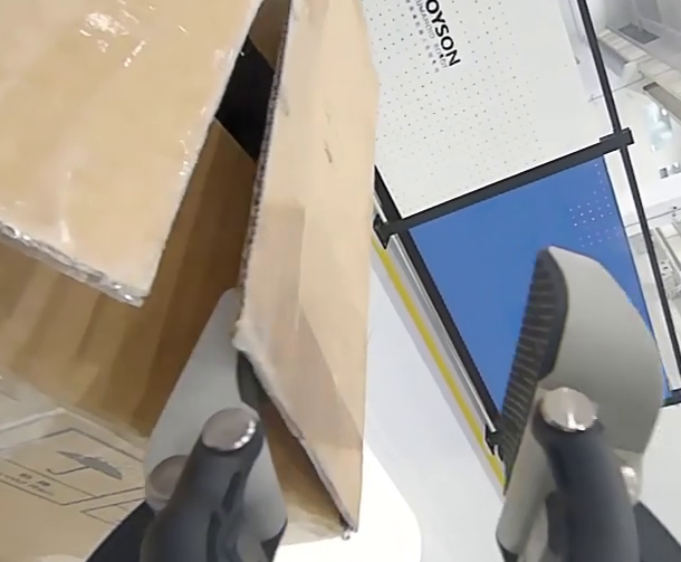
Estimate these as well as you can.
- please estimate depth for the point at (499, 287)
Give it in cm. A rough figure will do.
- 274 cm.
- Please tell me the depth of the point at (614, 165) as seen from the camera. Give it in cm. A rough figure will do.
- 230 cm.
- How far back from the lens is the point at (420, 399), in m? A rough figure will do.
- 2.36 m.
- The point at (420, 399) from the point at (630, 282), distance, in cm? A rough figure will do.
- 122 cm.
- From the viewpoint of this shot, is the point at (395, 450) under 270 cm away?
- Yes.
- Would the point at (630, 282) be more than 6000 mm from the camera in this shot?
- No.
